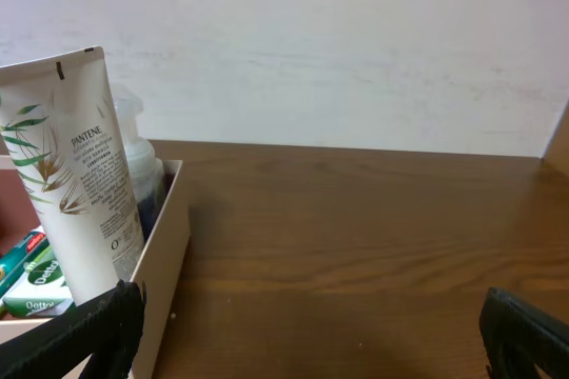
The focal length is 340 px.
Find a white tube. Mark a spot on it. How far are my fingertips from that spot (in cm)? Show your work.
Where the fingertips would meet: at (310, 313), depth ≈ 9.5 cm
White tube: at (47, 94), depth ≈ 15.9 cm
Ahead = object depth - fingertip depth = 15.9 - 9.5 = 6.4 cm
Right of the fingertips ≈ -12.4 cm
Down from the fingertips ≈ -7.9 cm
Distance = √(ahead² + right² + down²) = √(6.4² + (-12.4)² + (-7.9)²) = 16.0 cm
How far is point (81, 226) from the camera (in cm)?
18.2
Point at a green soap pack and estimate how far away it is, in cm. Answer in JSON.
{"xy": [38, 298], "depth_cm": 26.0}
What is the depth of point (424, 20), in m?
0.542
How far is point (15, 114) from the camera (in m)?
0.145
